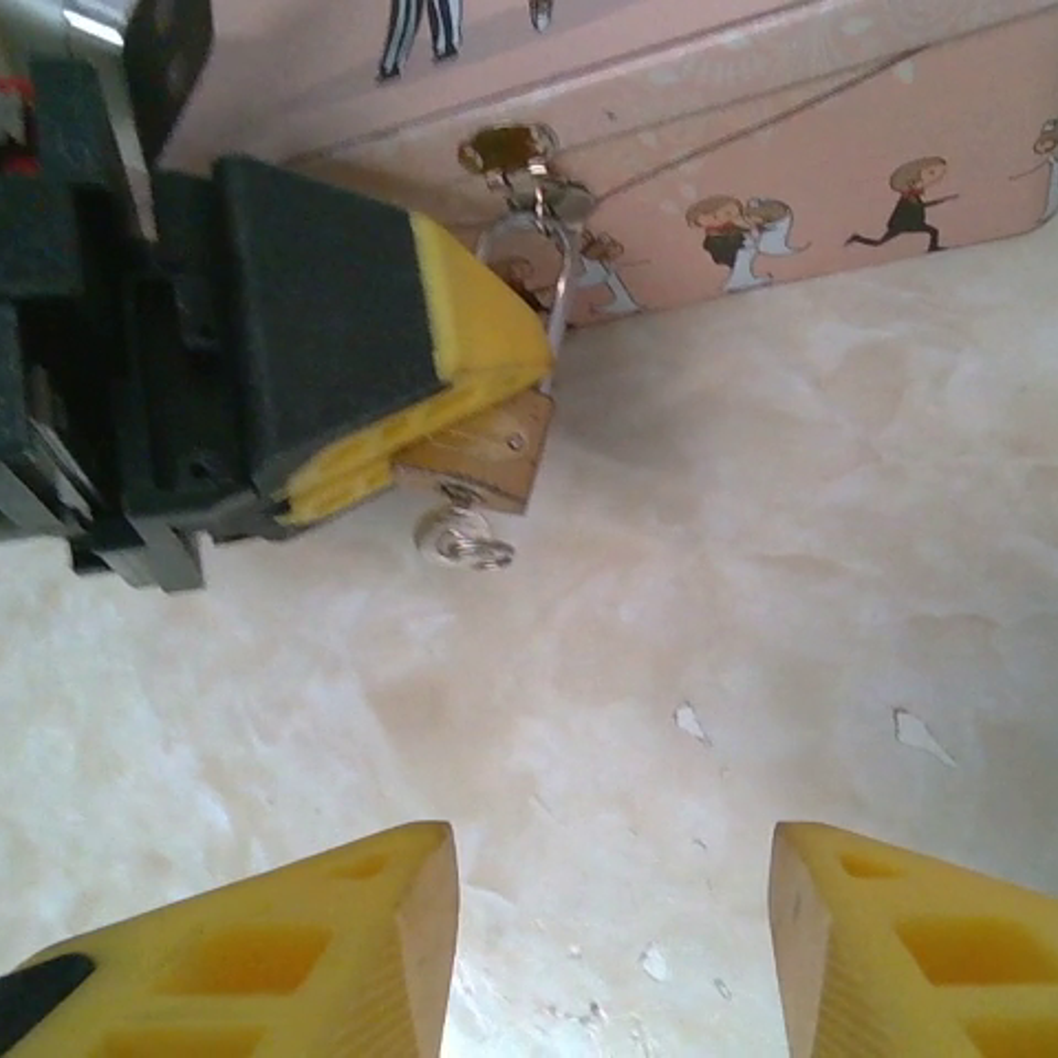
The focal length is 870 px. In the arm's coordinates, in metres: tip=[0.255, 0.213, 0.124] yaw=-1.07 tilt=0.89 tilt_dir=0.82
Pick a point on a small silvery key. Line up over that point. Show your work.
Small silvery key: at (459, 534)
Spot straight below the gripper: (794, 875)
Error right in the image ~ -0.055 m
Error up in the image ~ 0.068 m
Image right, in the arm's axes = (cos(yaw), sin(yaw)) = (cos(-1.07), sin(-1.07)) = (0.480, -0.877)
Image up, in the arm's axes = (-sin(yaw), cos(yaw)) = (0.877, 0.480)
Move = error right * image right + error up * image up = -0.055 * (0.480, -0.877) + 0.068 * (0.877, 0.480) = (0.033, 0.081) m
Target = tip + move = (0.255, 0.213) + (0.033, 0.081) = (0.288, 0.294) m
Distance to move = sqrt(0.033**2 + 0.081**2) = 0.087 m
Lined up to begin with (within 0.02 m)? 0.087 >= 0.02, so no
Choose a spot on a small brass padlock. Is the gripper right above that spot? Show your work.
Small brass padlock: at (499, 452)
Spot straight below the gripper: (794, 875)
Error right in the image ~ -0.043 m
Error up in the image ~ 0.082 m
Image right, in the arm's axes = (cos(yaw), sin(yaw)) = (cos(-1.07), sin(-1.07)) = (0.480, -0.877)
Image up, in the arm's axes = (-sin(yaw), cos(yaw)) = (0.877, 0.480)
Move = error right * image right + error up * image up = -0.043 * (0.480, -0.877) + 0.082 * (0.877, 0.480) = (0.051, 0.077) m
Target = tip + move = (0.255, 0.213) + (0.051, 0.077) = (0.306, 0.290) m
Distance to move = sqrt(0.051**2 + 0.077**2) = 0.092 m
Lined up (within 0.02 m)? 0.092 >= 0.02, so no
